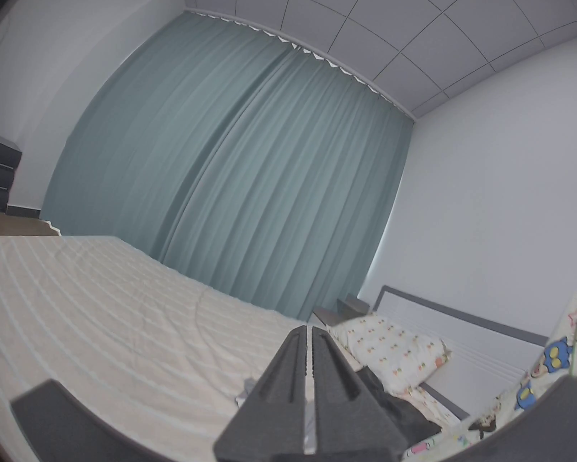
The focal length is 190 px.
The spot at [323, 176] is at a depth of 5.1 ft.
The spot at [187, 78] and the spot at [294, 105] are 3.5 ft apart.
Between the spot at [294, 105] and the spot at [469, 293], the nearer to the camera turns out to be the spot at [469, 293].
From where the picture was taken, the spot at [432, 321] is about 2.6 ft away.
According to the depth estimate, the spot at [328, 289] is 5.4 ft from the camera.
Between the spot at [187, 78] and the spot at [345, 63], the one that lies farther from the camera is the spot at [345, 63].
